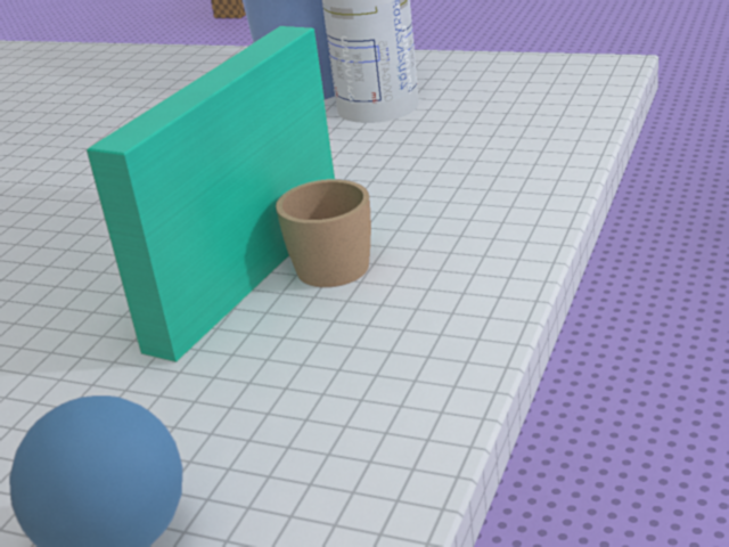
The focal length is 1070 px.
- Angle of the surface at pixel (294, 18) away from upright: 4 deg
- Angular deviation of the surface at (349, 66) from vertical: 0 deg
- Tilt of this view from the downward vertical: 59 deg
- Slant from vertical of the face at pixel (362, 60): 0 deg
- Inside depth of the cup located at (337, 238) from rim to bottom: 4 cm
